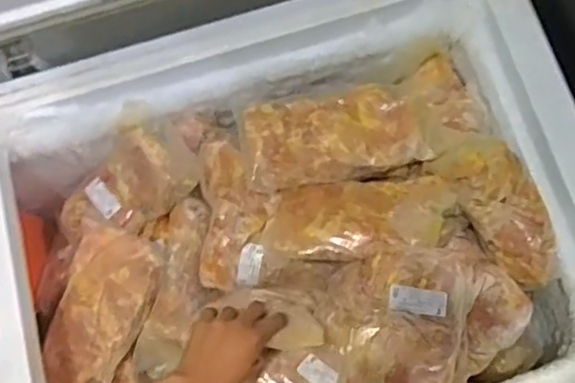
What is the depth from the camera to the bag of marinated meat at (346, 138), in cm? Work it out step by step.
Edges: (244, 154), (423, 121)
Physical size across the view ~ 25.6 cm
Apparent size = sqrt((423 - 244)**2 + (154 - 121)**2) = 182 px
Focal length ~ 600 px
Distance from the camera = focal length * physical size / apparent size = 600 * 25.6 / 182 = 84.4 cm
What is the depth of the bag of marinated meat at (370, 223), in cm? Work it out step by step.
Edges: (263, 229), (456, 210)
Physical size across the view ~ 27.0 cm
Apparent size = sqrt((456 - 263)**2 + (229 - 210)**2) = 194 px
Distance from the camera = focal length * physical size / apparent size = 600 * 27.0 / 194 = 83.5 cm
